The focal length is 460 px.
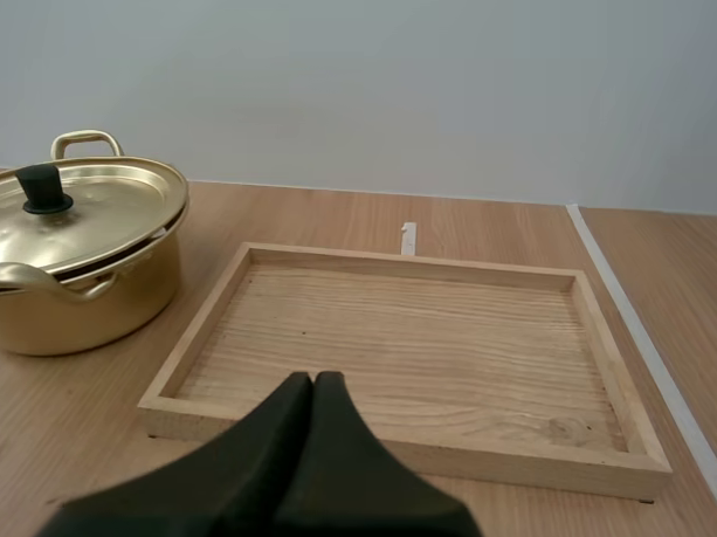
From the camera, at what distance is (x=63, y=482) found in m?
0.23

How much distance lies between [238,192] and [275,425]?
16.86 inches

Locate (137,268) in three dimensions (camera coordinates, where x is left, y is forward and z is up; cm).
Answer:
(13.5, 28.0, 0.0)

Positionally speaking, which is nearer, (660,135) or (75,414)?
(75,414)

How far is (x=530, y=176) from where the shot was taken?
446 mm

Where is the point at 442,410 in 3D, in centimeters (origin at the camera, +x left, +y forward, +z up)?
(-4.6, 24.9, -7.8)

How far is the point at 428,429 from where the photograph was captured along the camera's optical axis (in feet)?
0.78

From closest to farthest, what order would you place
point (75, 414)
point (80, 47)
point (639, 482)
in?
point (639, 482), point (75, 414), point (80, 47)

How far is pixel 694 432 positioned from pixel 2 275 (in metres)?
0.36

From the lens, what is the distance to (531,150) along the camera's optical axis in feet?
1.41

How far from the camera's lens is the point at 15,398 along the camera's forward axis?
26.6 cm

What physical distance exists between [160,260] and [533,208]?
1.132 feet

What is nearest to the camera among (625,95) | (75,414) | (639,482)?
(639,482)

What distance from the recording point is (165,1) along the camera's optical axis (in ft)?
1.30

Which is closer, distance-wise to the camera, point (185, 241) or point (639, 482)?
point (639, 482)

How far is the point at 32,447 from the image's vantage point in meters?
0.24

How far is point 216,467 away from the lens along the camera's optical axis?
0.215 ft

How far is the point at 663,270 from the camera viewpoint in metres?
0.37

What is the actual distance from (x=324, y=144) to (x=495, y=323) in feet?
0.84

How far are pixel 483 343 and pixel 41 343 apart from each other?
0.892 feet

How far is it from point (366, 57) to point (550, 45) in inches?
6.12

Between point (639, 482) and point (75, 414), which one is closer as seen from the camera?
point (639, 482)

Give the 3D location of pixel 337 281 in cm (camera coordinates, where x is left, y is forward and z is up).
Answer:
(1.6, 34.2, -1.0)
